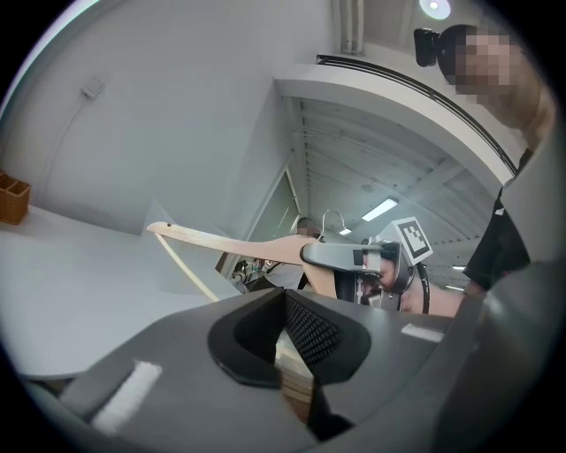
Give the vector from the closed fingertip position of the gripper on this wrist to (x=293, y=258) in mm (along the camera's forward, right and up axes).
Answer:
(58, 4, 10)

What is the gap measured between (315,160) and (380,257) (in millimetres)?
2828

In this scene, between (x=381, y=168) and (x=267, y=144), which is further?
(x=381, y=168)

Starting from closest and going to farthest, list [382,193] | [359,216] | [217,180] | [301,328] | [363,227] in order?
[301,328] → [217,180] → [382,193] → [359,216] → [363,227]

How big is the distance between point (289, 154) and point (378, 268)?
2433mm

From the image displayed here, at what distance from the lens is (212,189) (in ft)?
3.52

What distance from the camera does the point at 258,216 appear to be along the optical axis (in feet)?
6.74

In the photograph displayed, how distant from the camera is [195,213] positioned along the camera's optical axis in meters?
0.99

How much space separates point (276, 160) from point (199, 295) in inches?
76.02

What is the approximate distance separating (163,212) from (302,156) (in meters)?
2.59

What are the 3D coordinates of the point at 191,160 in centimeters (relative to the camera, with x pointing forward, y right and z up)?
(76.5, -64.2, 44.8)

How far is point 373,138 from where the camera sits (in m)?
1.42

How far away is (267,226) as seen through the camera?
3094 mm

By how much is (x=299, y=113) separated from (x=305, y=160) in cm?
116.9

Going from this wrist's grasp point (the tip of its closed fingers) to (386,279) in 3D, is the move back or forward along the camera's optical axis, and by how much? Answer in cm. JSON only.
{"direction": "forward", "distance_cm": 2.1}

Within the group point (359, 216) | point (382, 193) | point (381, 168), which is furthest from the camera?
point (359, 216)

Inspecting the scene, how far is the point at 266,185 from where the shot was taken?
1.97m

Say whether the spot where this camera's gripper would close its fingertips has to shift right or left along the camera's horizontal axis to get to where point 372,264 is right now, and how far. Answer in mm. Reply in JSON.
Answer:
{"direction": "right", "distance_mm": 97}

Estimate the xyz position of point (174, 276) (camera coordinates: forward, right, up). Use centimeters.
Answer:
(35.9, -36.8, -17.4)

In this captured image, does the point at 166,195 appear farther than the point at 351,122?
No

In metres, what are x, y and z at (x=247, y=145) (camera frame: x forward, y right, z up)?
(1.205, -0.371, 0.803)

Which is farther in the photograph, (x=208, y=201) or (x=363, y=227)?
(x=363, y=227)

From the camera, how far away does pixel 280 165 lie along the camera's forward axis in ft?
6.97

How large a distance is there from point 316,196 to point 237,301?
4291mm

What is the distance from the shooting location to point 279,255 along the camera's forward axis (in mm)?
167

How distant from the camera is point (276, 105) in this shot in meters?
1.25

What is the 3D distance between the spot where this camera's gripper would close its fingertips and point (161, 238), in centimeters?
18.7
